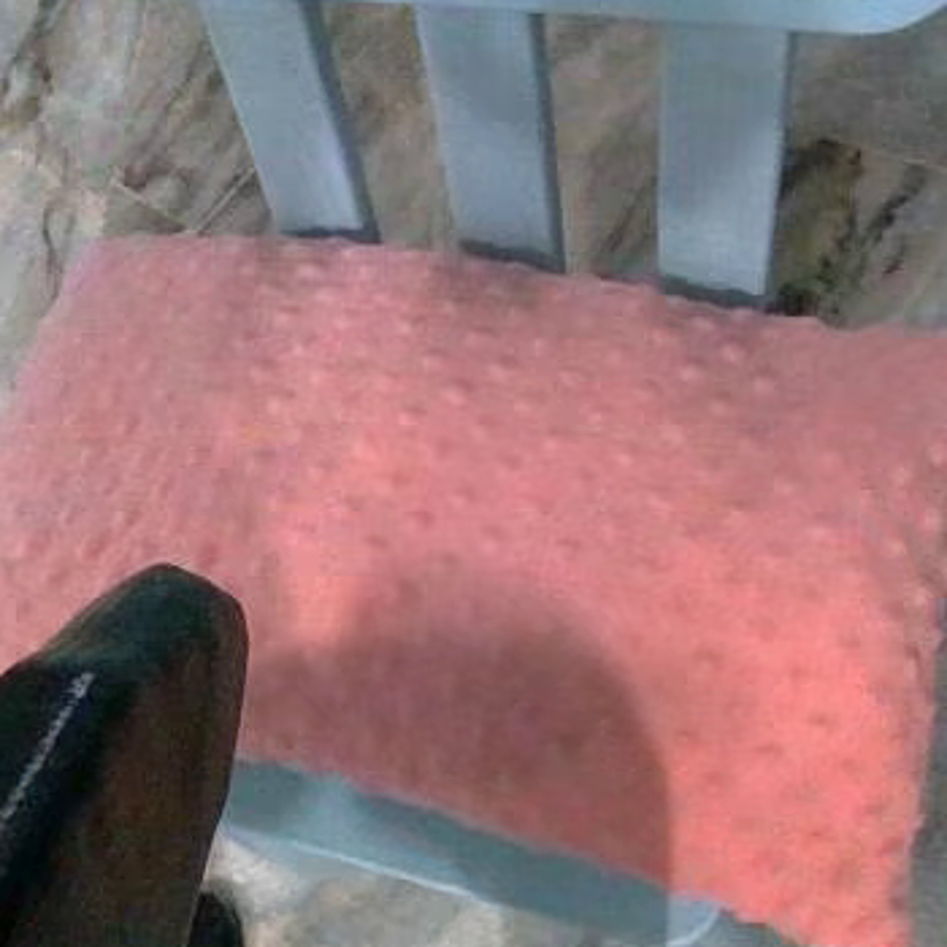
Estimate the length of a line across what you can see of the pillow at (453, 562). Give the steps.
Real size ≈ 25.4 cm
Edge pixels: (404, 878), (500, 266)
Size in pixels = √((500 - 404)² + (878 - 266)²) = 619 px
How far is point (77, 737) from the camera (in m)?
0.067
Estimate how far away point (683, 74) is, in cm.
37.6
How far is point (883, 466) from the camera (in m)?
0.383
